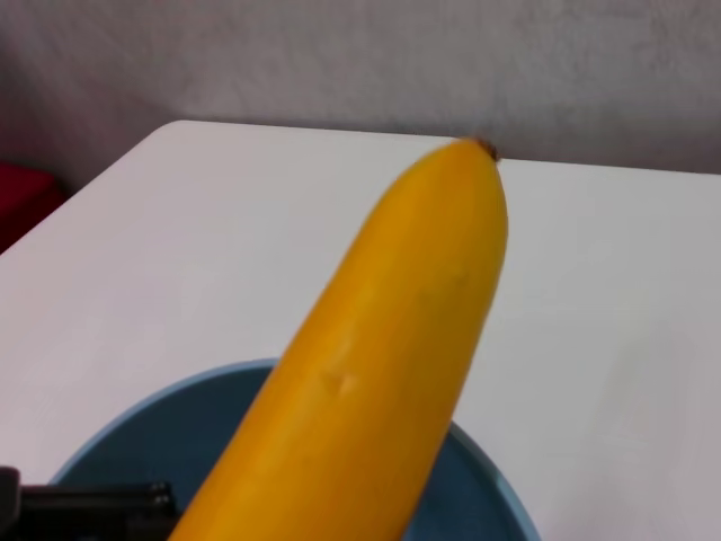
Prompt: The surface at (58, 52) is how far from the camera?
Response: 78.0cm.

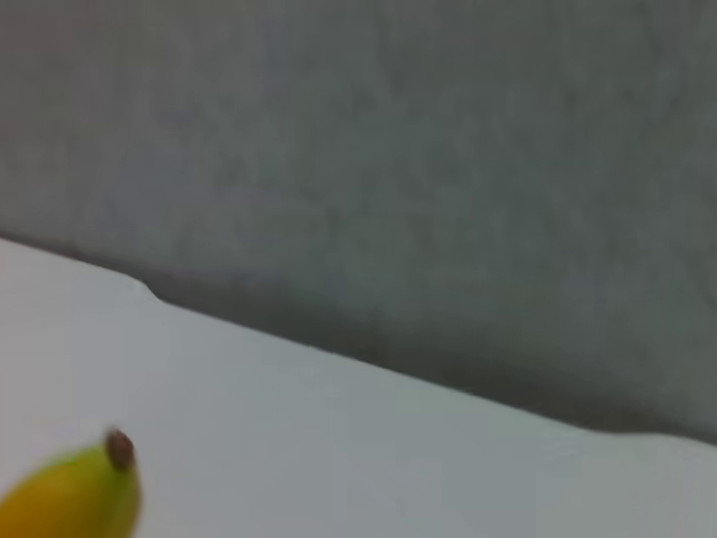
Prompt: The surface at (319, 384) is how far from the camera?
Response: 56.9cm.

